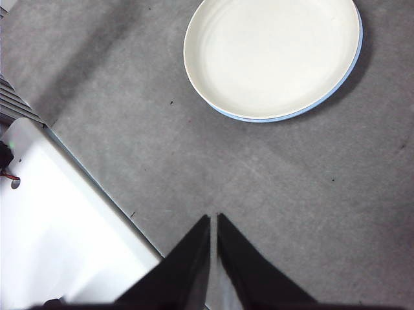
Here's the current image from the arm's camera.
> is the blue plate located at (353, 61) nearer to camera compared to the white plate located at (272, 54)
Yes
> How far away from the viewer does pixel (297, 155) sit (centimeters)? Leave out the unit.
32.1
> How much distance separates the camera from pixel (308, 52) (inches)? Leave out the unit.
13.5
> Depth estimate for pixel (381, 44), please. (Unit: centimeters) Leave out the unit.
32.2
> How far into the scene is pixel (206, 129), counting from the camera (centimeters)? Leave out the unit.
37.3
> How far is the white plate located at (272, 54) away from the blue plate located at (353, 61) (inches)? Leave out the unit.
3.8
